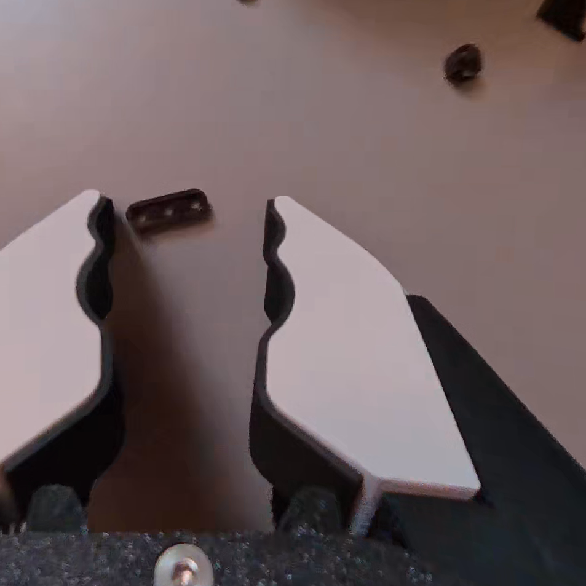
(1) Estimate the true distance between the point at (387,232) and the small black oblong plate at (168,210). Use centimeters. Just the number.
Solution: 6.6
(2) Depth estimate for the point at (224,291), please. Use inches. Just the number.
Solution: 5.8
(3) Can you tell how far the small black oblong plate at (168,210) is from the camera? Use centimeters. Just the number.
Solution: 14.0
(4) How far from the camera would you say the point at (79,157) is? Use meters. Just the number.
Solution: 0.134
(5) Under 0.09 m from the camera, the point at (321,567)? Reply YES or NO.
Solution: YES
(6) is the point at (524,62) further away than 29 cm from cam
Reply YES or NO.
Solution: NO
